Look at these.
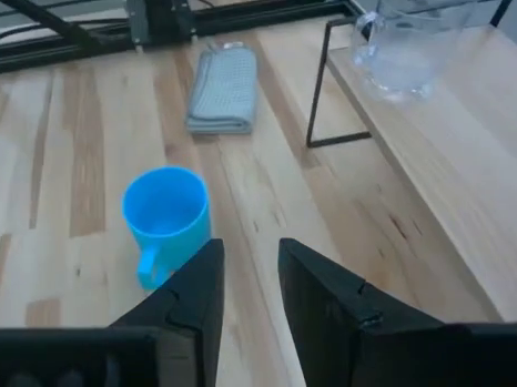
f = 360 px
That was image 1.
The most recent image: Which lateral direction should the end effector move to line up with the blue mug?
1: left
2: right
1

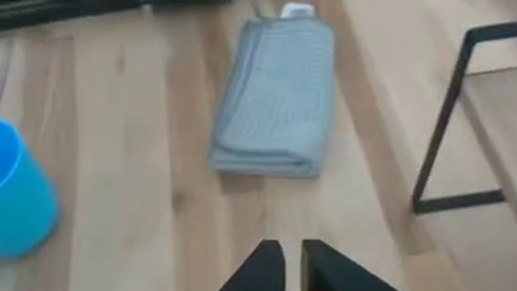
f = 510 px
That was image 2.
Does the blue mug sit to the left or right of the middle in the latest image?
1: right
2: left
2

